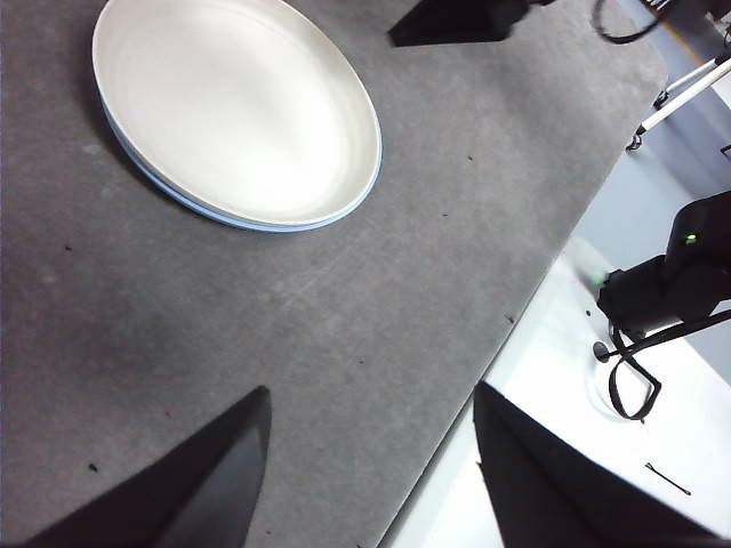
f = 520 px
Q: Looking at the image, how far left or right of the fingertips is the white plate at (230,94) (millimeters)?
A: left 108 millimeters
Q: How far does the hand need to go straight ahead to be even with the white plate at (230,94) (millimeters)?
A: about 306 millimeters
